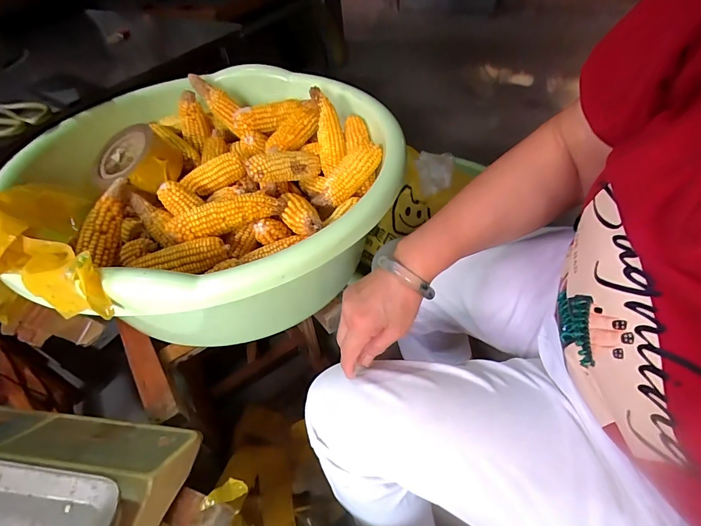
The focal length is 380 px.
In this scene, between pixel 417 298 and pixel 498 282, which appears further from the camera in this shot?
pixel 498 282

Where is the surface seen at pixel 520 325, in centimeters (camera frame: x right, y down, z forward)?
(20.2, 7.4, 44.9)

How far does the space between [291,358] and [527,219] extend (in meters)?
0.753

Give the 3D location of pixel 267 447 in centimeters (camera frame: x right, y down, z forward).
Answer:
(-15.7, 34.9, 71.6)

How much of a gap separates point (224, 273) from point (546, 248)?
1.196 feet

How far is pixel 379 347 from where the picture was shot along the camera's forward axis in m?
0.391

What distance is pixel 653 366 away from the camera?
0.188 metres

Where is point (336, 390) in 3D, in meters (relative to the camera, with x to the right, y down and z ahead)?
(-0.016, 0.142, 0.419)

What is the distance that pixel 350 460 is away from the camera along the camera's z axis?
1.370 feet

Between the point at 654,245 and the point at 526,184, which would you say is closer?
the point at 654,245

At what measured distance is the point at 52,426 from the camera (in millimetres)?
466

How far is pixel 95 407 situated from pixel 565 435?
1124 mm

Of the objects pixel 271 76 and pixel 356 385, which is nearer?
pixel 356 385

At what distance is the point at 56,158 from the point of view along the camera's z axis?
2.189 ft

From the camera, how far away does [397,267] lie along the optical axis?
37.9 cm

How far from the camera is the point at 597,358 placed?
0.741ft

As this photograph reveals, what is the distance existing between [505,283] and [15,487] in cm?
55.0

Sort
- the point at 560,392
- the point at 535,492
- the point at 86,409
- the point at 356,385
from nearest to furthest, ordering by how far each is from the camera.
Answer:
1. the point at 535,492
2. the point at 560,392
3. the point at 356,385
4. the point at 86,409

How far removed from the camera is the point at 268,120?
0.706m

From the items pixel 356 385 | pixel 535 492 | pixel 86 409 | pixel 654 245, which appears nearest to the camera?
pixel 654 245

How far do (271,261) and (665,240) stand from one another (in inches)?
12.75

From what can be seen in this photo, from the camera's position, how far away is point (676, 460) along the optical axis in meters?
0.171

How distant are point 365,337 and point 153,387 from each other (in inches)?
14.08
